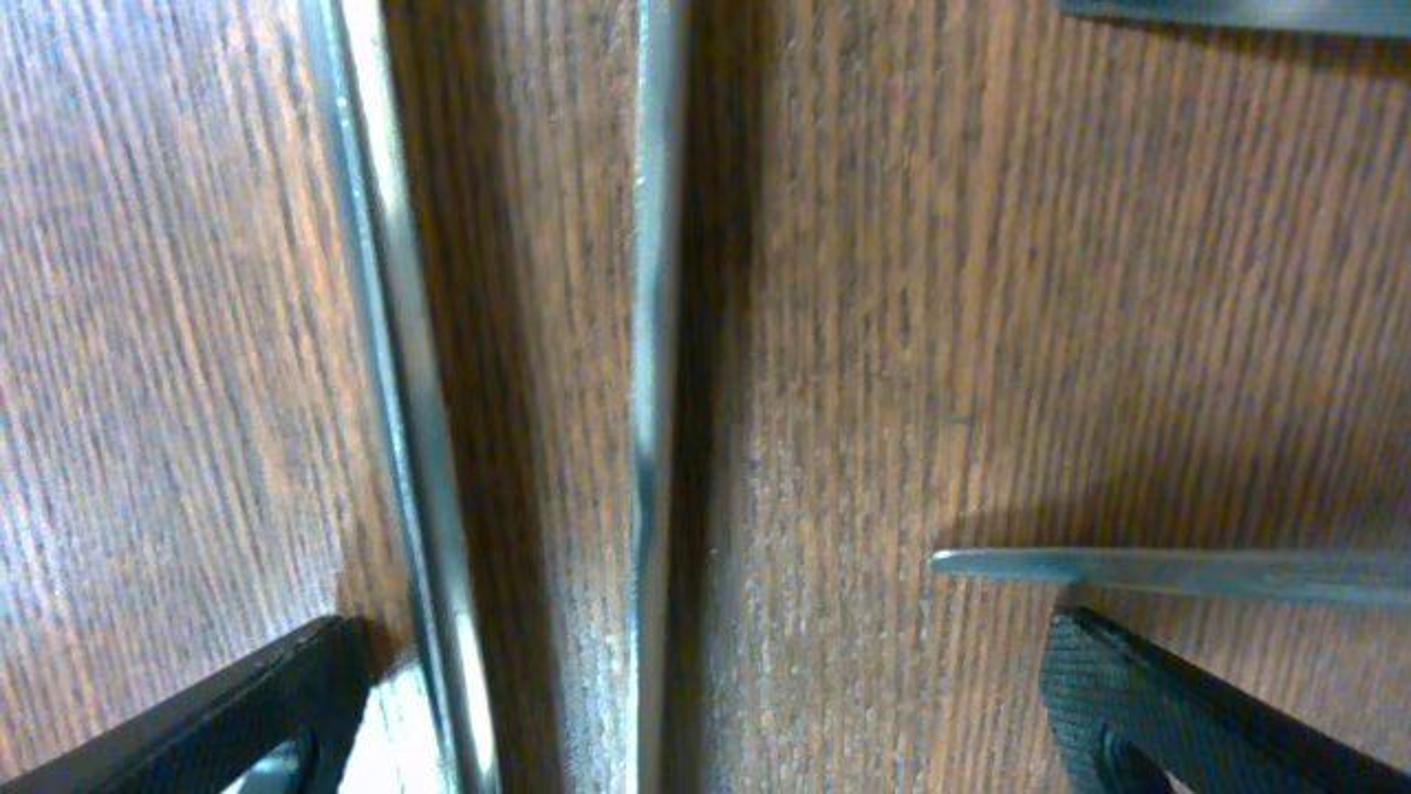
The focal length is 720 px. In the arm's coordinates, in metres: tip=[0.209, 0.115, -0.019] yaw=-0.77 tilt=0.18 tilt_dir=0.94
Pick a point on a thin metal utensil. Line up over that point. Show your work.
Thin metal utensil: at (1326, 576)
Going straight down, the gripper lands at: (701, 651)
Error right in the image ≈ 0.081 m
Error up in the image ≈ 0.011 m
Image right, in the arm's axes = (cos(yaw), sin(yaw)) = (cos(-0.77), sin(-0.77)) = (0.718, -0.696)
Image up, in the arm's axes = (-sin(yaw), cos(yaw)) = (0.696, 0.718)
Move = error right × image right + error up × image up = 0.081 × (0.718, -0.696) + 0.011 × (0.696, 0.718) = (0.066, -0.048) m
Goal = tip + move = (0.209, 0.115) + (0.066, -0.048) = (0.275, 0.067) m
Length of the move = √(0.066² + (-0.048)²) = 0.082 m
Lined up already (within 0.02 m)? 0.082 ≥ 0.02, so no
